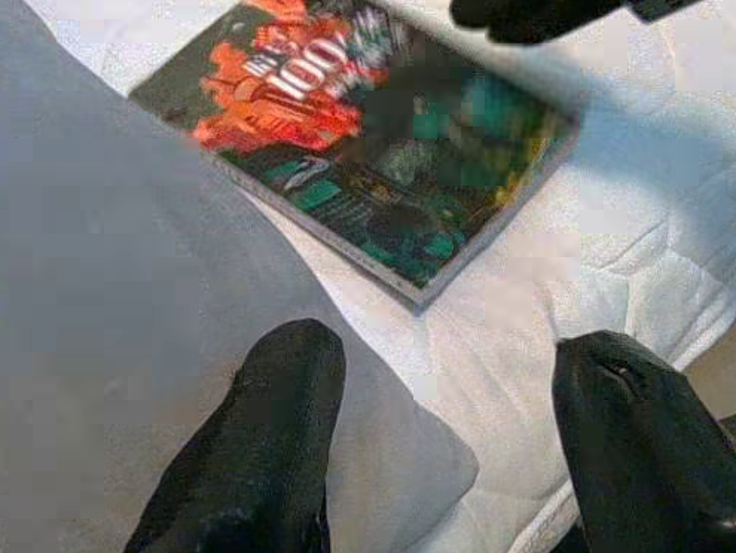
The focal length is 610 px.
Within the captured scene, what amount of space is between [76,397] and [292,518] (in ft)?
0.185

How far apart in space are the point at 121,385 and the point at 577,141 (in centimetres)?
31.0

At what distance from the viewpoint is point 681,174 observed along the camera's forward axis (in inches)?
14.21

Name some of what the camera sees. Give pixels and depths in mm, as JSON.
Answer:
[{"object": "book", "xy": [362, 128], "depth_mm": 333}]

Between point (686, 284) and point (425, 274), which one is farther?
point (686, 284)

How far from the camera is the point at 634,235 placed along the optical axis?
33.7 cm

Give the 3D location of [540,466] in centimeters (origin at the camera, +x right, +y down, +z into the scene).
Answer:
(8.3, 9.1, 28.3)

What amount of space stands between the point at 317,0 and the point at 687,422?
1.228 ft

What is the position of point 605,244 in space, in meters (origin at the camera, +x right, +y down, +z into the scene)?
(0.131, -0.017, 0.329)

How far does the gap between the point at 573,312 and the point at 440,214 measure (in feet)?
0.280

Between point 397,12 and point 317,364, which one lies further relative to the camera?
point 397,12

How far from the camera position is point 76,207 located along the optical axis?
127 millimetres

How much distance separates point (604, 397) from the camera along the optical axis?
0.081 metres

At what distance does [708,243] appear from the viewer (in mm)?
358

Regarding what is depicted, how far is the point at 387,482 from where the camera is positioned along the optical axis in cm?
17.7

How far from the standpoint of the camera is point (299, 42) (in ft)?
1.203

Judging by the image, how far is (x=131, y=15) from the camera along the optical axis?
0.402m

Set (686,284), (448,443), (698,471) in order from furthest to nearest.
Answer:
(686,284)
(448,443)
(698,471)
